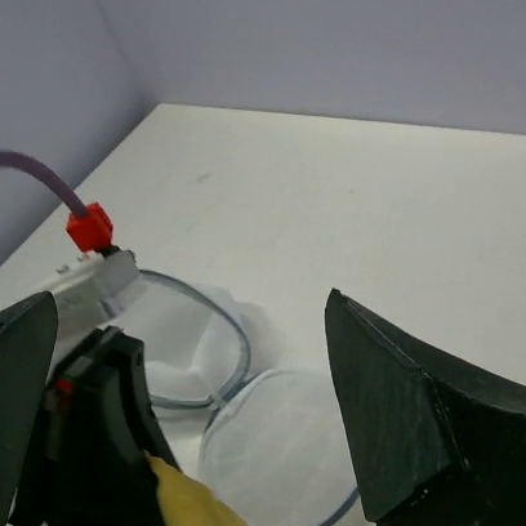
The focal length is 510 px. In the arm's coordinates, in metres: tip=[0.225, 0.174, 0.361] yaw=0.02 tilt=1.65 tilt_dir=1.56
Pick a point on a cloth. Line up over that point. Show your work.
Cloth: pixel (203, 525)
Spot straight below the gripper: below the picture
Gap right in the picture ≈ -0.061 m
Gap up in the picture ≈ -0.013 m (measured parallel to the ground, though from here the point appears above the landing spot)
Picture right, in the arm's axes = (cos(yaw), sin(yaw)) = (cos(0.02), sin(0.02)) = (1.000, 0.020)
Picture up, in the arm's axes = (-sin(yaw), cos(yaw)) = (-0.020, 1.000)
Move = gap right * picture right + gap up * picture up = -0.061 * (1.000, 0.020) + (-0.013) * (-0.020, 1.000) = (-0.061, -0.014) m
Goal = tip + move = (0.225, 0.174) + (-0.061, -0.014) = (0.164, 0.160) m
Length of the move = sqrt((-0.061)^2 + (-0.014)^2) = 0.063 m
Already lined up (within 0.02 m)? 0.063 >= 0.02, so no
